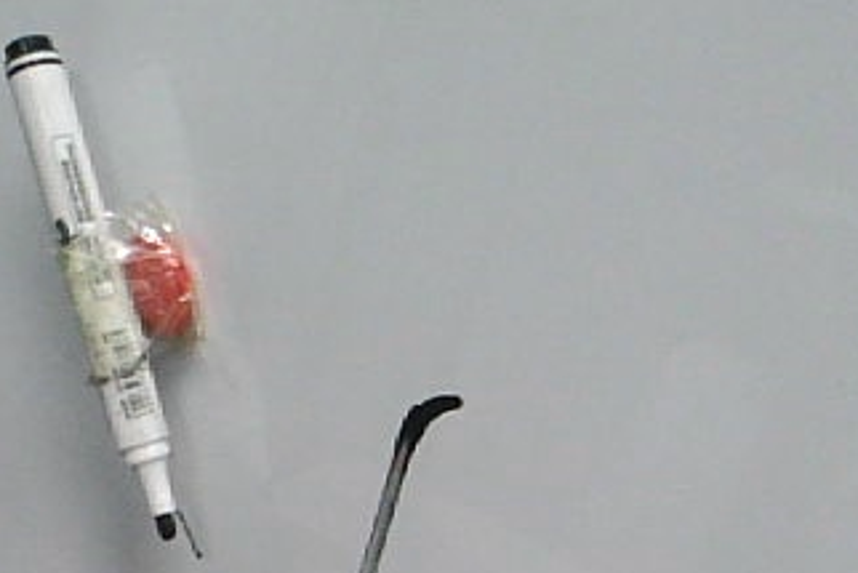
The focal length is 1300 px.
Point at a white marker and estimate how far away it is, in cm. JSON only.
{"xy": [118, 347], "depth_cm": 33.8}
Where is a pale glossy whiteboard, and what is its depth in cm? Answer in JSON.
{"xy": [651, 121], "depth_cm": 25.0}
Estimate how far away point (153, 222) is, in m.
0.352
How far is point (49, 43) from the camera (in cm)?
34.7
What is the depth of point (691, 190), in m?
0.247
